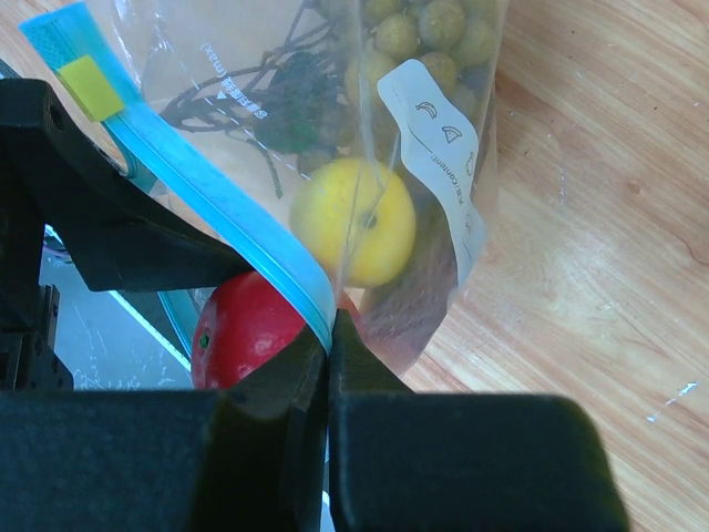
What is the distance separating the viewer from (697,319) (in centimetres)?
28.3

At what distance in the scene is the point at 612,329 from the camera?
30.5cm

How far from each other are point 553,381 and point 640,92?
0.687 ft

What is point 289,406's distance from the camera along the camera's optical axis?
67 mm

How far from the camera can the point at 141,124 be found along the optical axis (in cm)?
12.1

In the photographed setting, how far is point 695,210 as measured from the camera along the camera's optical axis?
0.270 meters

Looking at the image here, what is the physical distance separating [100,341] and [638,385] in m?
0.566

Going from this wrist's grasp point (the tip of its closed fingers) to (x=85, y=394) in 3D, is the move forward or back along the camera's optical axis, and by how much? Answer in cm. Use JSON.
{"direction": "back", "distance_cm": 11.5}

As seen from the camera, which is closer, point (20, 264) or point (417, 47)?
point (20, 264)

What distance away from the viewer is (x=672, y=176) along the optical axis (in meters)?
0.271

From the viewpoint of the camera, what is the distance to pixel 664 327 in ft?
0.957

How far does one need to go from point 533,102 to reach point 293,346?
26.6cm

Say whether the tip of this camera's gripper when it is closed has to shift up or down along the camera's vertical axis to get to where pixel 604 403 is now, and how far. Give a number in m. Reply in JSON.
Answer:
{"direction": "down", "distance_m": 0.085}

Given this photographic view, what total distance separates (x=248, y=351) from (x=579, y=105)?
10.32 inches

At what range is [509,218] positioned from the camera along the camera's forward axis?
31.6cm

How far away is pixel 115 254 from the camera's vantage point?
0.175m

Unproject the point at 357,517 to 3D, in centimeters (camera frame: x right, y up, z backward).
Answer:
(0.0, -1.7, -2.8)

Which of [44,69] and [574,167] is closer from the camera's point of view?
[574,167]

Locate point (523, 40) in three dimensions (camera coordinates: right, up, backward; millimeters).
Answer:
(116, 150, -287)

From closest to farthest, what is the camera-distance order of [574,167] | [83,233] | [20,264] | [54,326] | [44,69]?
[20,264]
[83,233]
[54,326]
[574,167]
[44,69]

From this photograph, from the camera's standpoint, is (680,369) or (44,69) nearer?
(680,369)

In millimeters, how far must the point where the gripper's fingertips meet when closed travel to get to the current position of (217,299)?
70

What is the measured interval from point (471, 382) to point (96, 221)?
0.300 metres

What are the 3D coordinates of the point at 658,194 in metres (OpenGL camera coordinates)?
(0.199, 0.044, -0.276)

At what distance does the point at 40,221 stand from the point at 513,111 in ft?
0.927

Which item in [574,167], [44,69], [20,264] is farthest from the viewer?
[44,69]

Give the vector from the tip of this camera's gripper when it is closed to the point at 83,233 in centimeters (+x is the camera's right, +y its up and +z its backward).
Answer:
(-9.5, 3.1, -1.2)
